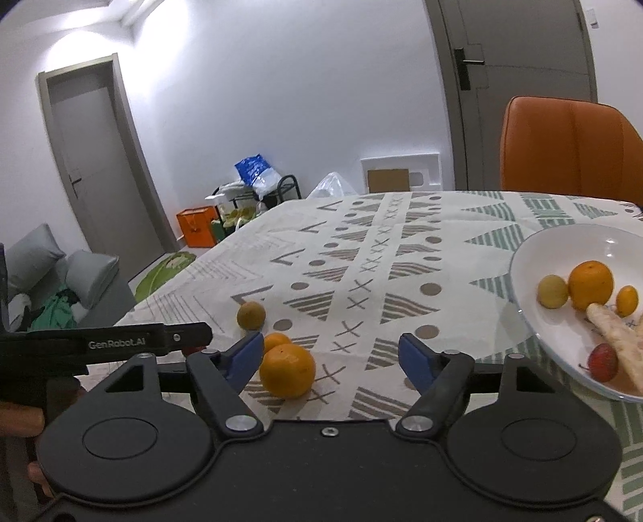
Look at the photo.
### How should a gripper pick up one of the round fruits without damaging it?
Close gently around its middle with just enough force to stop it slipping, so it isn't bruised.

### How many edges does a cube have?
Twelve

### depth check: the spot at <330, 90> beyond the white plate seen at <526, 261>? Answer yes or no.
yes

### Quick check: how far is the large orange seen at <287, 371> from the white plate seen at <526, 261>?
Around 0.20 m.

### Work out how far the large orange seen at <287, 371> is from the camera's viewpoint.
Maybe 0.18 m.

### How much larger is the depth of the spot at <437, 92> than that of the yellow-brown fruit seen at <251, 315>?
The spot at <437, 92> sits 1.05 m further back.

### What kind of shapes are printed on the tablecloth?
Striped triangles, dots and arrow-like marks

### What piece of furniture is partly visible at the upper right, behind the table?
It is a chair with an orange-brown backrest.

